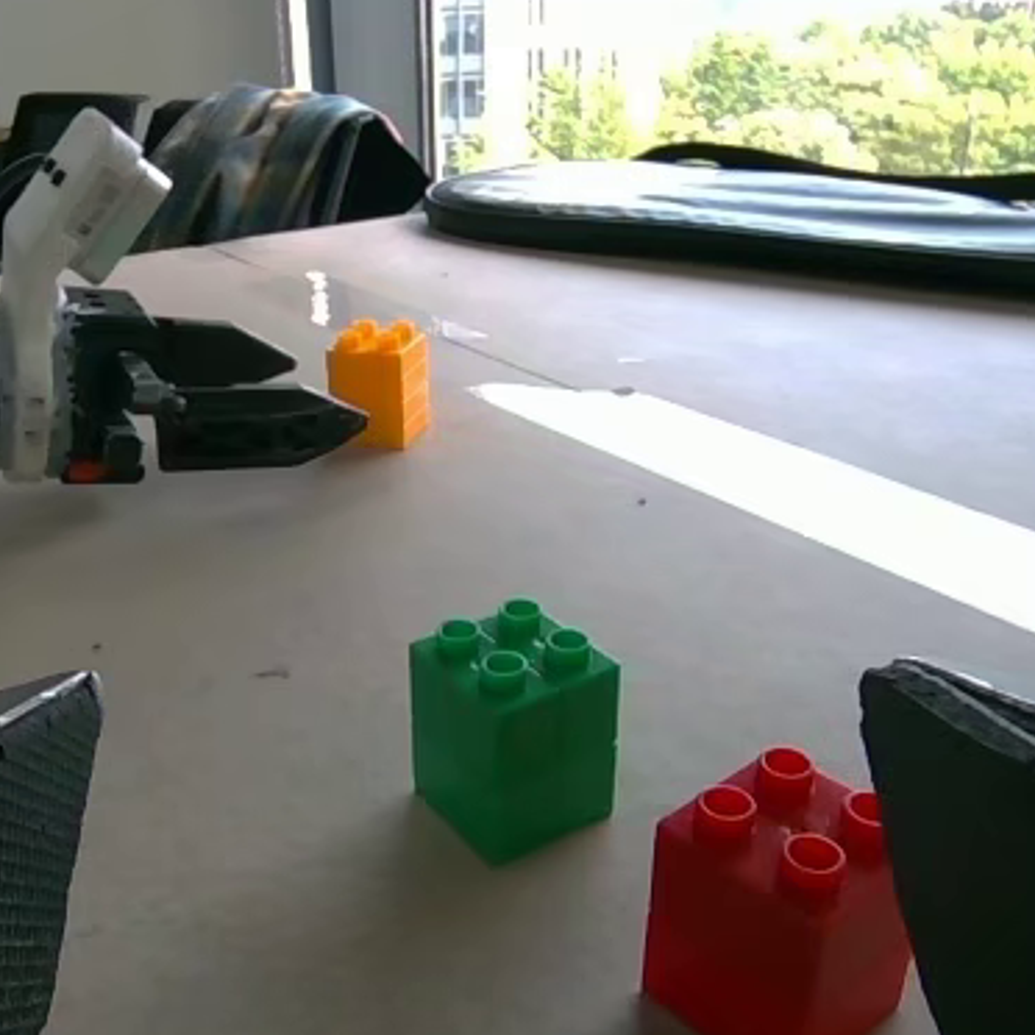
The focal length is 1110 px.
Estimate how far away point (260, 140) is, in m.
0.98
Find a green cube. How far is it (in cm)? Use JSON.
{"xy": [510, 691], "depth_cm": 20.9}
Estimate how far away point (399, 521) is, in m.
0.36
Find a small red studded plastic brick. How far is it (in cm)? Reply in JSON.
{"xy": [777, 950], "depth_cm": 16.2}
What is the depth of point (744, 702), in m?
0.26
